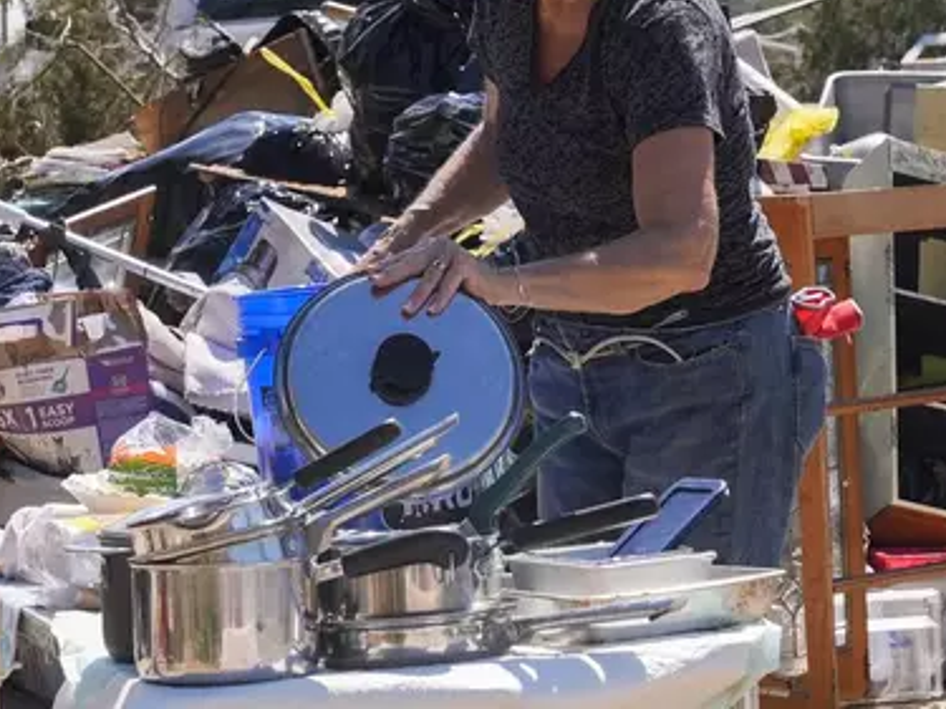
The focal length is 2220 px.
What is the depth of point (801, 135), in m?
6.094
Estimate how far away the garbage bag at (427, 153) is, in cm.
573.4
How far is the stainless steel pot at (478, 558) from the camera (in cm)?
206.8
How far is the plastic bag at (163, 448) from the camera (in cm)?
412.9
